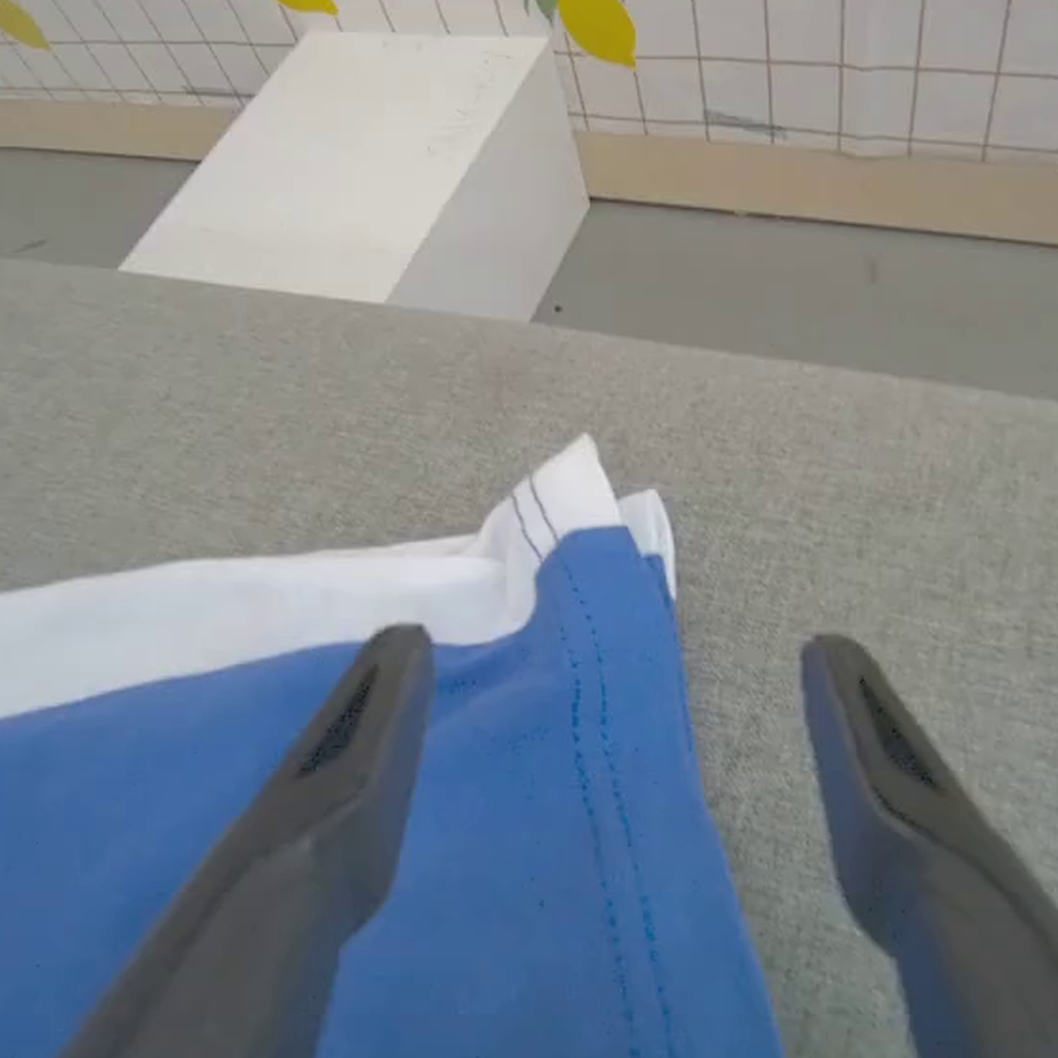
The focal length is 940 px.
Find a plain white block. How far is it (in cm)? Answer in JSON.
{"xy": [373, 174], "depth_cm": 64.3}
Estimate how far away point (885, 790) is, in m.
0.088
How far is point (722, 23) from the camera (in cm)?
62.3
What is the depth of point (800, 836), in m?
0.157
